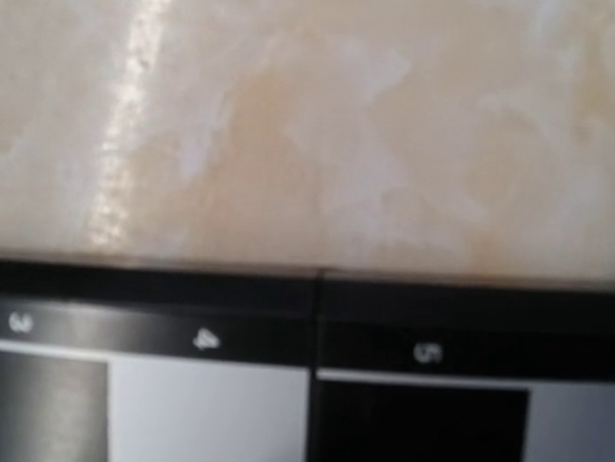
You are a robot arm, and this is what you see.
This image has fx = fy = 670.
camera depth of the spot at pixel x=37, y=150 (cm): 11.9
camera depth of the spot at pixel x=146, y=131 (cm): 11.7
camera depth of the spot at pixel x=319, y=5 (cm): 11.3
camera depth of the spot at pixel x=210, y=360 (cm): 10.0
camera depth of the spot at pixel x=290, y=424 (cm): 9.9
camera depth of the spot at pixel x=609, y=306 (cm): 9.4
